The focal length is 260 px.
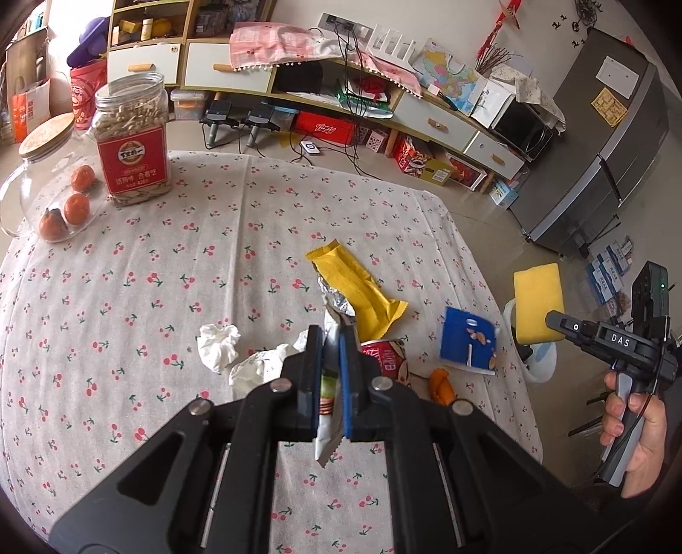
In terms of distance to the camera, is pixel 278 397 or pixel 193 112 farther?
pixel 193 112

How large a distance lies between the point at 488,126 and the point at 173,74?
4.887 feet

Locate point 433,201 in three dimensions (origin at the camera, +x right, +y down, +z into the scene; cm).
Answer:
(21.0, -13.5, 49.2)

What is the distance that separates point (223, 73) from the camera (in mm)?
762

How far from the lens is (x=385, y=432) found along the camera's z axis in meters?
0.060

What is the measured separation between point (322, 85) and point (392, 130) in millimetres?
401

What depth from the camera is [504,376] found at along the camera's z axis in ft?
0.979

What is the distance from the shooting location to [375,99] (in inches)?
38.43

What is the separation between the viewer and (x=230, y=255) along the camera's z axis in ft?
0.867

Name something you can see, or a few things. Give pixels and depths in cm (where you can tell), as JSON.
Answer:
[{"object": "red cup lid", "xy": [386, 356], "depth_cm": 20.7}, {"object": "blue packet", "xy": [466, 341], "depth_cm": 28.3}, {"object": "fridge", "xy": [605, 161]}, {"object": "cherry-print table", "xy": [127, 298], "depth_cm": 19.8}, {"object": "nut jar", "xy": [131, 139], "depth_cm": 19.3}, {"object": "foil-lined snack wrapper", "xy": [330, 409], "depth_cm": 10.2}]

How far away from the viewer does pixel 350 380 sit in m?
0.075

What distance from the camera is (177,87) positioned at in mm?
766

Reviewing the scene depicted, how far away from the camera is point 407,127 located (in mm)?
1074

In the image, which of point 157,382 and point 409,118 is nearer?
point 157,382

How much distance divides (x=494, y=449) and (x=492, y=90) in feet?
5.206

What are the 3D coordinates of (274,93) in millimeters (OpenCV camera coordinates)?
(-227, -714, 891)

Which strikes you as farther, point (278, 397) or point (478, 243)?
point (478, 243)

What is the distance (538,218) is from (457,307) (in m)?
1.569
